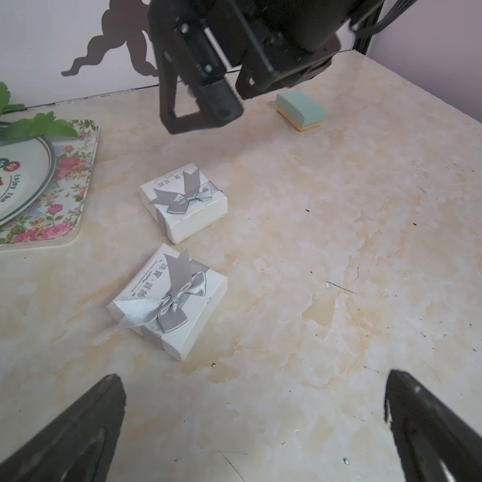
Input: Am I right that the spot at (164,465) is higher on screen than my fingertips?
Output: No.
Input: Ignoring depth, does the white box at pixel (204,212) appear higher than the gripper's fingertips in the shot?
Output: Yes.
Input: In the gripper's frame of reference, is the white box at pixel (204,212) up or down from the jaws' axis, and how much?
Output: Shift 3.0cm down.
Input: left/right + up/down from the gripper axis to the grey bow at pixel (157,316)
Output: Move the gripper 7.7cm to the left and 6.9cm down.
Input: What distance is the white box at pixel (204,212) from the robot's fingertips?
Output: The gap is 23.2cm.
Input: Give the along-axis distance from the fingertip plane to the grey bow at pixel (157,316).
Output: Looks like 11.0cm.
